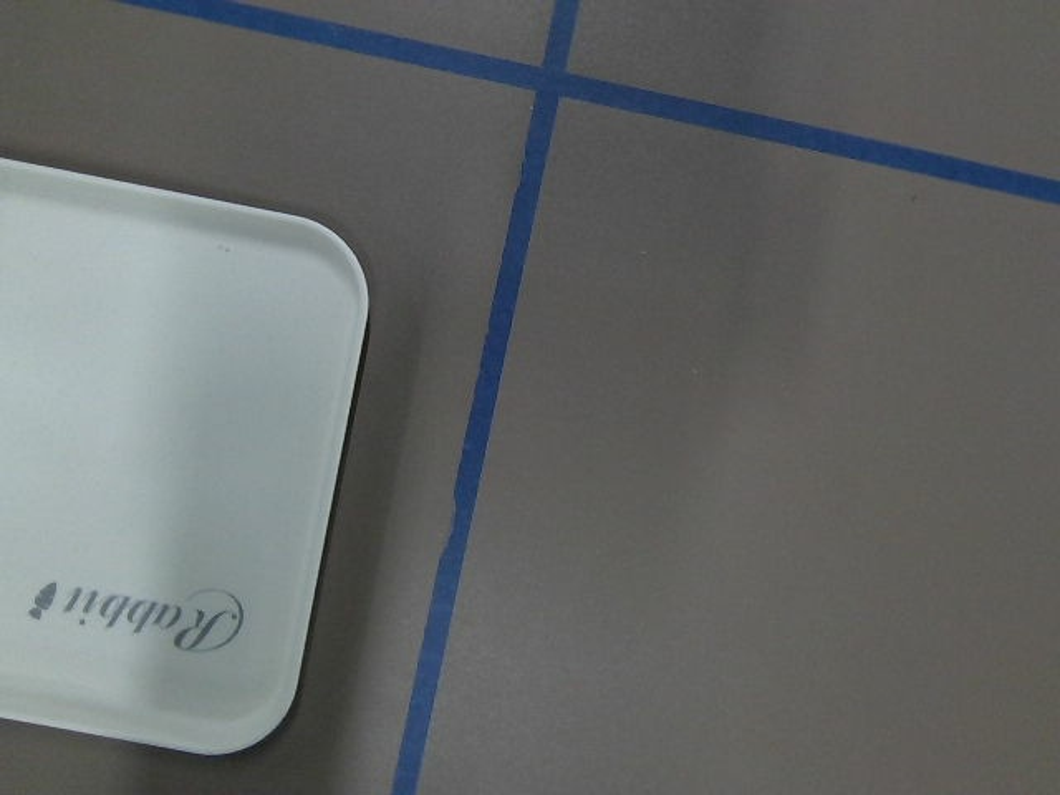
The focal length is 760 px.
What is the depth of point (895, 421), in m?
0.331
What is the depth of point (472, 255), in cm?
32.4
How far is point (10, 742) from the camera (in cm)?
32.3
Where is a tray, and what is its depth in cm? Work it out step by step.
Position in the image: (183, 332)
Edges: (93, 732), (191, 198)
Size in pixels = √((191 - 93)² + (732 - 198)²) = 543 px
True size ≈ 22.6 cm
Distance from the camera = focal length × true size / size in pixels = 760 × 22.6 / 543 = 31.6 cm
